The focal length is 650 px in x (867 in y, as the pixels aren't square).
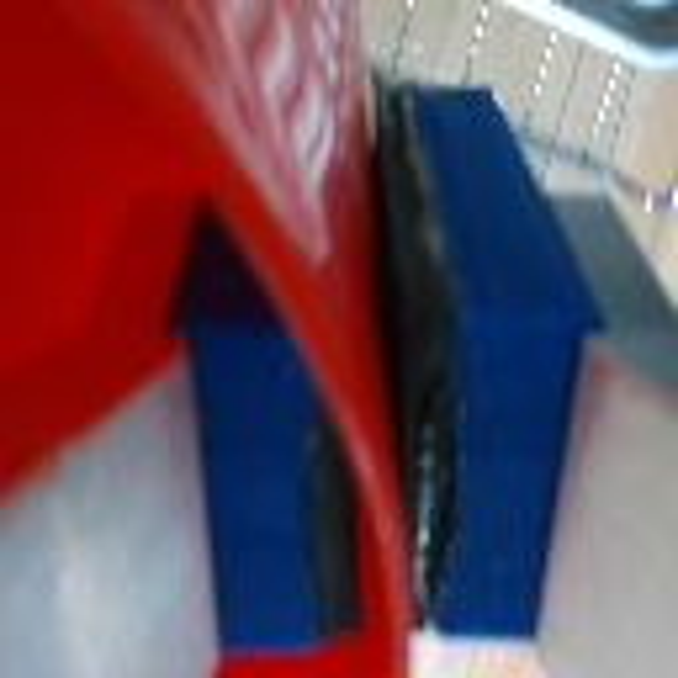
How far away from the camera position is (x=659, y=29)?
11.51 inches

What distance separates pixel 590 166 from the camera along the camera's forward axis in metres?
0.31

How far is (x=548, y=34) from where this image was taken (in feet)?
0.96

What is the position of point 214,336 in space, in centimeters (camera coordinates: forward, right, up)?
(5.8, -1.1, 0.0)

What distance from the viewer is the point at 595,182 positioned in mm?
317

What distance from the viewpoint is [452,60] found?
11.62 inches

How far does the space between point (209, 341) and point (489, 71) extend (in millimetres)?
268

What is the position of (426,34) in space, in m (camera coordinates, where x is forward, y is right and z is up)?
(0.291, 0.038, 0.100)

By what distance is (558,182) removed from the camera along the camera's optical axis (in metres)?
0.32

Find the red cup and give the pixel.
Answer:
[119,230]

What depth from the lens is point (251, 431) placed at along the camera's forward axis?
2.43 inches

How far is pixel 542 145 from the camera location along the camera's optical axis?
1.015ft
